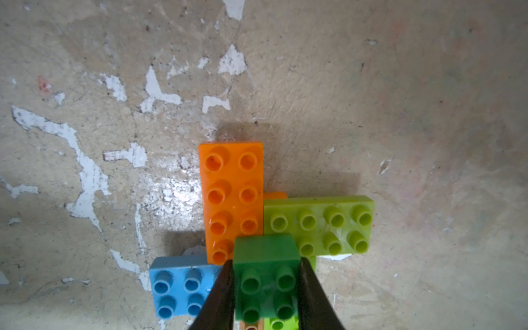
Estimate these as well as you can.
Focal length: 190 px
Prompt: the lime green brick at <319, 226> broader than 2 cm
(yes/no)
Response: yes

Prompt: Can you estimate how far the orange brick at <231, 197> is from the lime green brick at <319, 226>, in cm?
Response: 5.2 cm

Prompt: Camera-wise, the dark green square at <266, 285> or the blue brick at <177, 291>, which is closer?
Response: the dark green square

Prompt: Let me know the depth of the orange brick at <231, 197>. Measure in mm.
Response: 96 mm

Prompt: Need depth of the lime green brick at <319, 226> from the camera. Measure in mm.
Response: 105 mm

